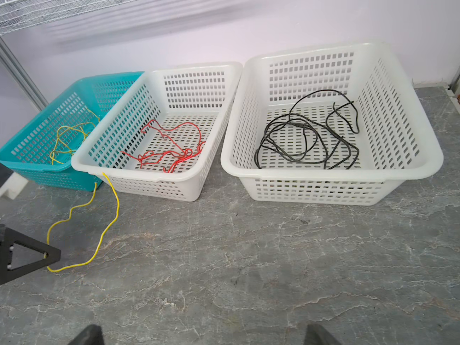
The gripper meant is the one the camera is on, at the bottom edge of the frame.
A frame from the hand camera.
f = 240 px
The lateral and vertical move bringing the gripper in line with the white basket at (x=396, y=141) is 28.6cm to the right and 0.4cm up.
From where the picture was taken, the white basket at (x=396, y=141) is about 34.8cm away.
